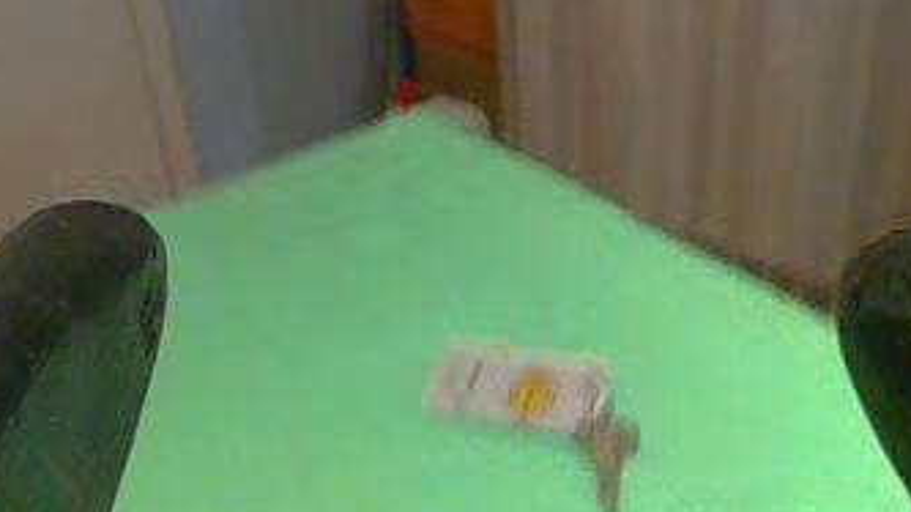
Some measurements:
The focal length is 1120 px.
Measure the white tag near (510, 387) for me, longest side. Answer in metres.
0.082 meters
How far are the white tag near (510, 387) and the silver key near (605, 442) from each other (metres)?
0.054 meters
